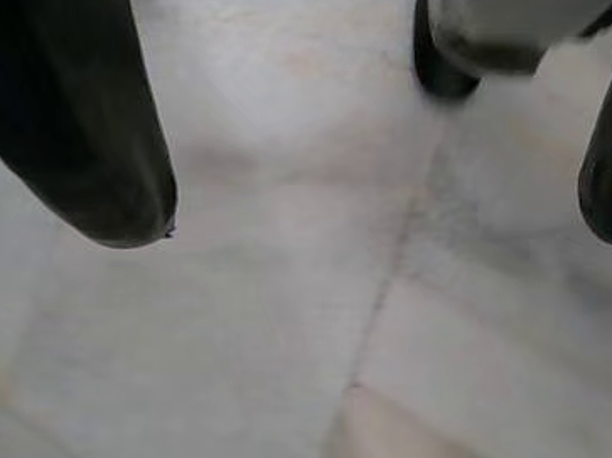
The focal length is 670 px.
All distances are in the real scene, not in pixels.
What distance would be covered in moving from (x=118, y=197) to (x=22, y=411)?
680mm

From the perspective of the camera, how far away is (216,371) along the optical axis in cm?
66.0

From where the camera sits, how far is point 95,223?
92 mm

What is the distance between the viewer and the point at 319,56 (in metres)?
0.637

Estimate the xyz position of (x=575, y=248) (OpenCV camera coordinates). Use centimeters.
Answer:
(25.4, 1.8, 61.1)

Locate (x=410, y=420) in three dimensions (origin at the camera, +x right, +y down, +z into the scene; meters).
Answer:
(0.102, 0.185, 0.635)

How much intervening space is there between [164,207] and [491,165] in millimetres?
556

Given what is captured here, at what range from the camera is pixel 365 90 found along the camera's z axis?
2.075ft

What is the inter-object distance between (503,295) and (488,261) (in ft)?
0.116

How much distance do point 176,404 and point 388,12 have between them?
0.426 meters

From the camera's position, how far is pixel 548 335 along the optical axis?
61.6 centimetres

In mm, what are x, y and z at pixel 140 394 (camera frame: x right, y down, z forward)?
(-162, 164, 671)

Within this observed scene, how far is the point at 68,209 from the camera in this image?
0.289 feet

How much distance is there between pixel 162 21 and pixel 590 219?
2.021ft

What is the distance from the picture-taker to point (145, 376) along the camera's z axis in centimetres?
67.0

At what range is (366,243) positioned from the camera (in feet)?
2.090

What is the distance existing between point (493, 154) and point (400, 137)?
8.8 centimetres

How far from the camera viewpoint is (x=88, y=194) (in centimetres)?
8.5
